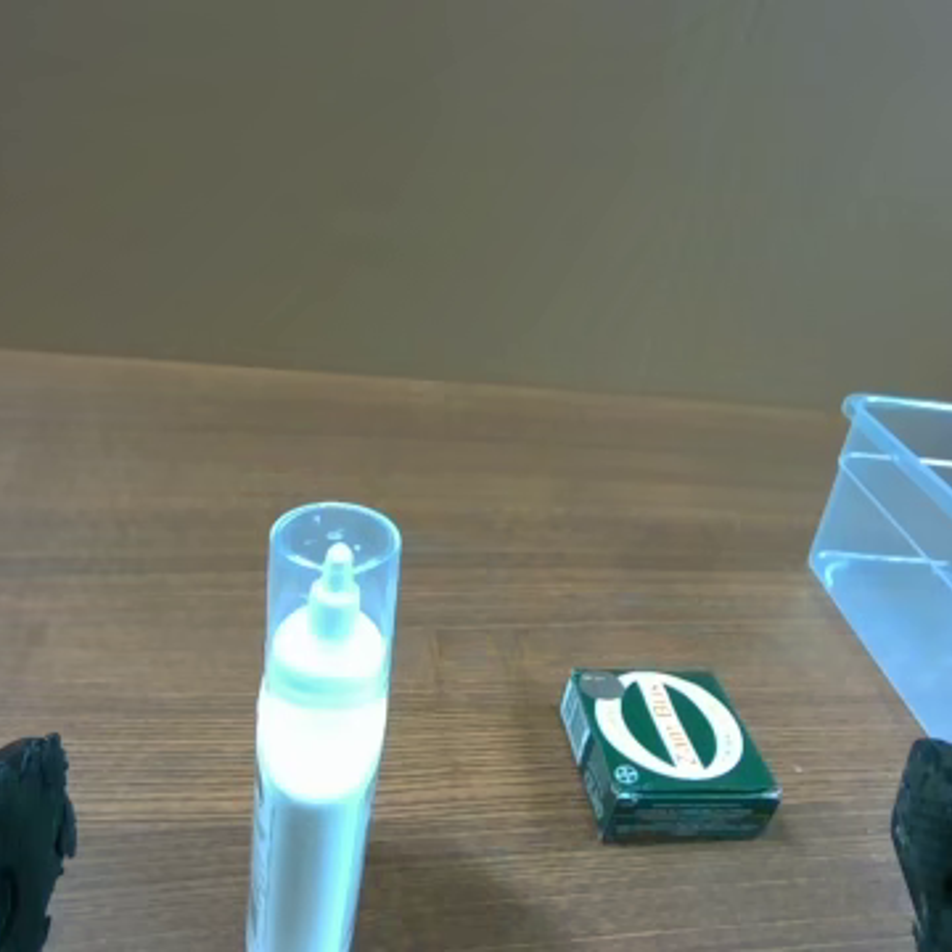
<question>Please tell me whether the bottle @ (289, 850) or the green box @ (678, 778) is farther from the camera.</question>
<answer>the green box</answer>
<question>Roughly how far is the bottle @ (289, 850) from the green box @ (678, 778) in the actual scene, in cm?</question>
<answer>about 16 centimeters</answer>
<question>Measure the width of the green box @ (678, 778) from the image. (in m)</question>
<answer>about 0.07 meters</answer>
